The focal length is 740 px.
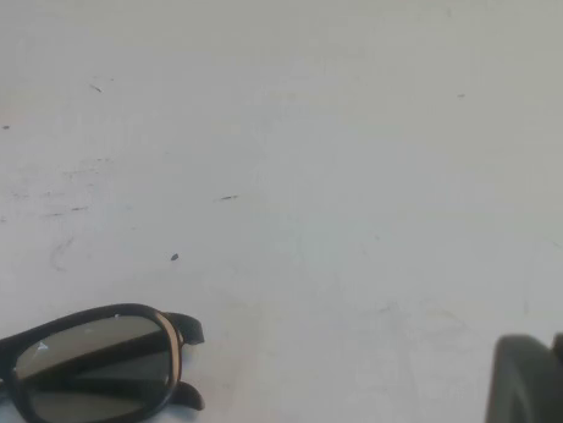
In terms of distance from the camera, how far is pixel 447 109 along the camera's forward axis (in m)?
0.45

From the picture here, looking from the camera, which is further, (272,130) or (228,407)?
(272,130)

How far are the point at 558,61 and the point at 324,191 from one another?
0.19 metres

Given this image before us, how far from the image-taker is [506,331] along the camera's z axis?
310 millimetres

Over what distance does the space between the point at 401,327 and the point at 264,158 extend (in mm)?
154

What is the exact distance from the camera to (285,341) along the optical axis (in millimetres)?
321

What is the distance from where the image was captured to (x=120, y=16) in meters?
0.62

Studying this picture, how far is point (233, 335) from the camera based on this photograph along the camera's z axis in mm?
327

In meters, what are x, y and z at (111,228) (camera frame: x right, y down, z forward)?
(-0.092, 0.009, 0.399)

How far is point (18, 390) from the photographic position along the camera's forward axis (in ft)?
0.95

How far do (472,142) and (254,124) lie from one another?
0.13 m

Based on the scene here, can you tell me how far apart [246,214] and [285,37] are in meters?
0.21

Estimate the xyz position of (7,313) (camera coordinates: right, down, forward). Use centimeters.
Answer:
(-13.2, 4.9, 35.5)

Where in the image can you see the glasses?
(38, 383)

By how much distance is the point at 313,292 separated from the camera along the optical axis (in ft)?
1.12

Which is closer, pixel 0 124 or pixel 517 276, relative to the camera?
pixel 517 276

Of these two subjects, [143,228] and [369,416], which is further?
[143,228]

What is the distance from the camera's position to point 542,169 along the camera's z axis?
394 mm
